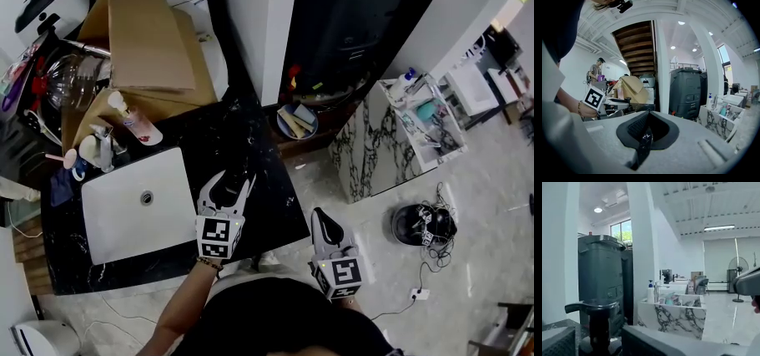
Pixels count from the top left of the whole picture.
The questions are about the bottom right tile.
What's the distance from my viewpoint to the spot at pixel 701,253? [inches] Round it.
It's roughly 241 inches from the lens.

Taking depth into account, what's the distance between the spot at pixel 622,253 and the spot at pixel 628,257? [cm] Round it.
~10 centimeters

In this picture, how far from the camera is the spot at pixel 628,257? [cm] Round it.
147 centimeters.

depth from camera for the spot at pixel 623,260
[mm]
Looks like 1452 millimeters.

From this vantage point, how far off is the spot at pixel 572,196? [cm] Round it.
Roughly 53 centimeters from the viewpoint.

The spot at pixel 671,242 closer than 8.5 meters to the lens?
yes

